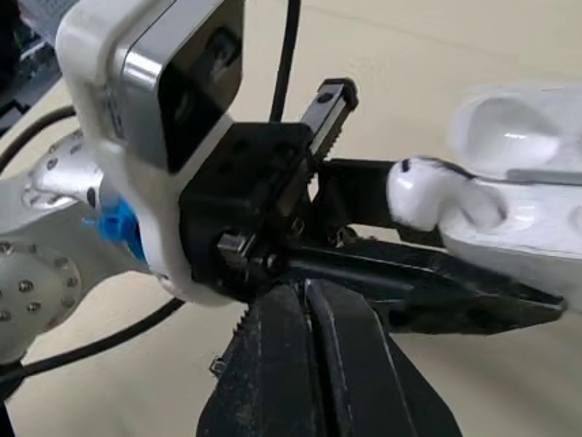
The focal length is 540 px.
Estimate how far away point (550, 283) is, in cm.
11.9
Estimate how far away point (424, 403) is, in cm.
6.6
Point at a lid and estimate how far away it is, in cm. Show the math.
Location: (577, 135)
Opposite edges: (571, 87), (571, 183)
Size in pixels = 183 - 87 = 96 px
True size ≈ 2.2 cm
Distance = focal length · true size / size in pixels = 540 · 2.2 / 96 = 12.4 cm
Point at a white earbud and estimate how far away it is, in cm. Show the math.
Location: (426, 187)
Opposite edges: (386, 195), (486, 191)
Size in pixels = √((486 - 386)² + (195 - 191)²) = 100 px
True size ≈ 2.3 cm
Distance = focal length · true size / size in pixels = 540 · 2.3 / 100 = 12.4 cm
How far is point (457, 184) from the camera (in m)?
0.12
